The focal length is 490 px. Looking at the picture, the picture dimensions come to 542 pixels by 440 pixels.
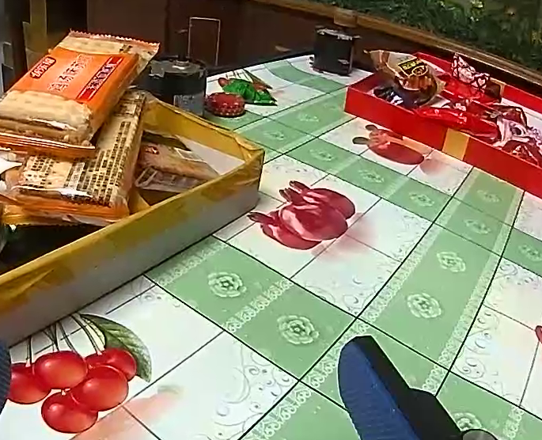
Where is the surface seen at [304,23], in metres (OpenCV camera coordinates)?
(0.118, -0.592, 1.396)

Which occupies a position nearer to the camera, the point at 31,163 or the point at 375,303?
the point at 31,163

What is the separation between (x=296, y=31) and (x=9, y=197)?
1.354 metres

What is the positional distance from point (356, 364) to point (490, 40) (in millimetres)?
1353

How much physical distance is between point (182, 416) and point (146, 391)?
21 mm

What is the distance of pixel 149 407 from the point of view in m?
0.195

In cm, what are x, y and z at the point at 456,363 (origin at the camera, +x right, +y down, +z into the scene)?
(10.4, 7.7, 24.6)

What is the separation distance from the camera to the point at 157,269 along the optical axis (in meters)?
0.272

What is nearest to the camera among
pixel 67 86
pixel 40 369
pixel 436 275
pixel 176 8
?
pixel 40 369

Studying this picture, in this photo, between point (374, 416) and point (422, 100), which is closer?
point (374, 416)

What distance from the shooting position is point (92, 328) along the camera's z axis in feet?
0.739

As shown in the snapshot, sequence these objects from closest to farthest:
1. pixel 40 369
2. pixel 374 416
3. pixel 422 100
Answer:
1. pixel 374 416
2. pixel 40 369
3. pixel 422 100

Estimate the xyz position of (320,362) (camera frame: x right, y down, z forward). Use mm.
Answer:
(26, 70, 234)

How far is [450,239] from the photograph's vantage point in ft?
1.147

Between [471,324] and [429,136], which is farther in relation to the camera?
[429,136]

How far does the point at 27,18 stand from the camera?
1.967m

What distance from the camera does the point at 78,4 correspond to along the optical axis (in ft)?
6.322

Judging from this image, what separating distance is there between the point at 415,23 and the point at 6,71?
6.641 ft

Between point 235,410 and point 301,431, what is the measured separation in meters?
0.031

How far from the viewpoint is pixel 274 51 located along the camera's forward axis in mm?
1497

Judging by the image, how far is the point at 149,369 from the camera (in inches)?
8.34

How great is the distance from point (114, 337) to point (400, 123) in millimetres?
390

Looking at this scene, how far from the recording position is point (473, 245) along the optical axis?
347 millimetres
